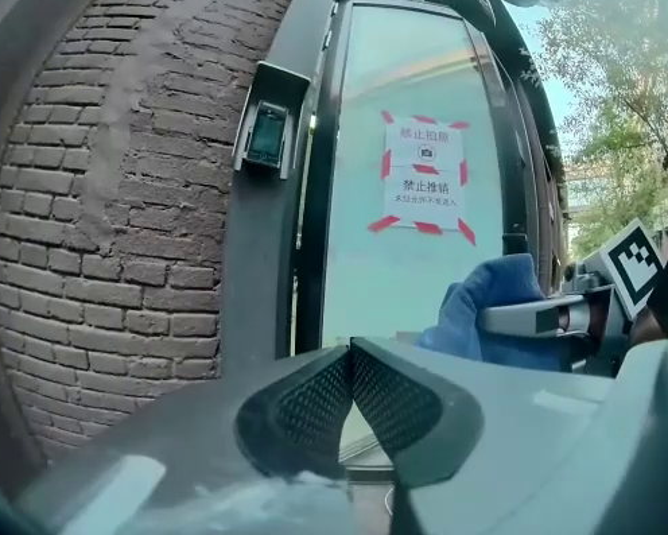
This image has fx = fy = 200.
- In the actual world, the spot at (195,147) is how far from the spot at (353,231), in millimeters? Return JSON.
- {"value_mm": 528}
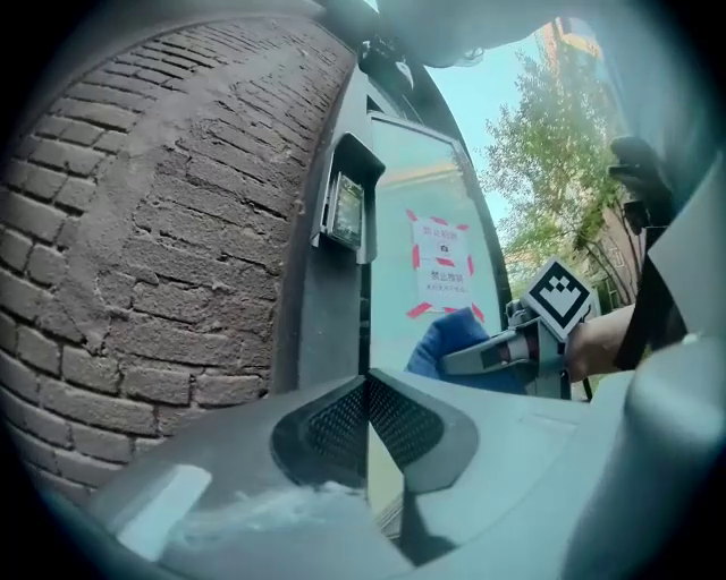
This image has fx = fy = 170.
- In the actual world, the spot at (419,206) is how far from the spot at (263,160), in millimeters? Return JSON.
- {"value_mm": 652}
